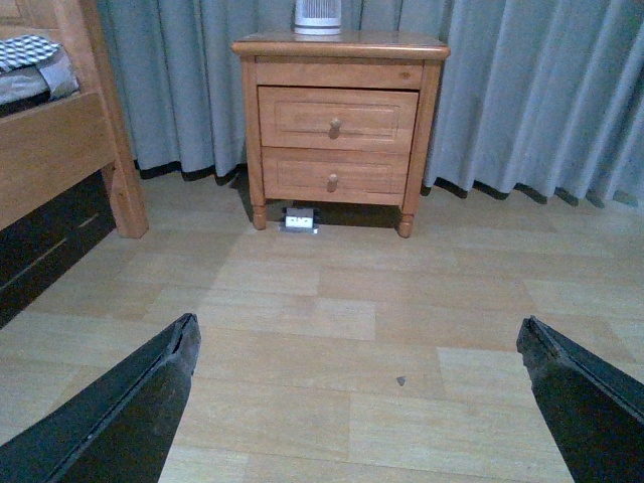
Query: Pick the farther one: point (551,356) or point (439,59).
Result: point (439,59)
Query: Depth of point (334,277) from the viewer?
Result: around 98.7 cm
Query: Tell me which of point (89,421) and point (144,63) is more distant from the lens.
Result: point (144,63)
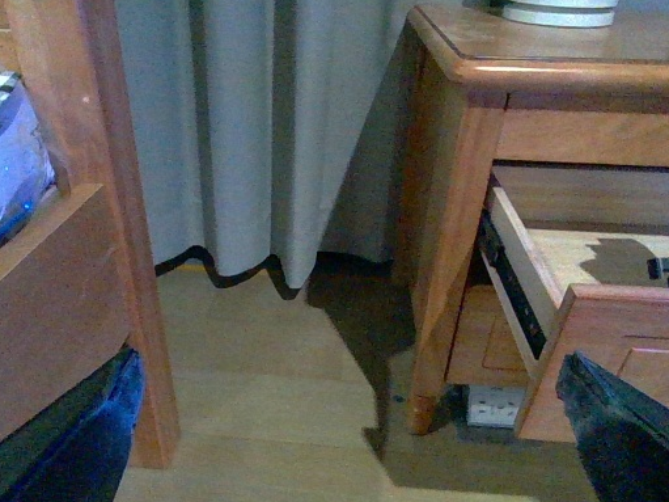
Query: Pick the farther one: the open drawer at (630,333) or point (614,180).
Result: point (614,180)
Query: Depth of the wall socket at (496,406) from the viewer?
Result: around 72.3 cm
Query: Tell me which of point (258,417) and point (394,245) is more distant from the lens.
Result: point (394,245)
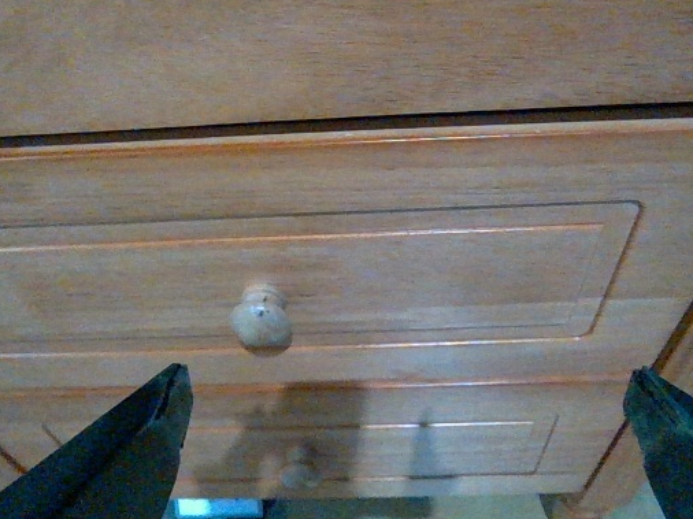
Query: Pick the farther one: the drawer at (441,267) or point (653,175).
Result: the drawer at (441,267)
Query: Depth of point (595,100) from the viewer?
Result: around 17.3 cm
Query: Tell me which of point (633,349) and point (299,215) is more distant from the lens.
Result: point (633,349)
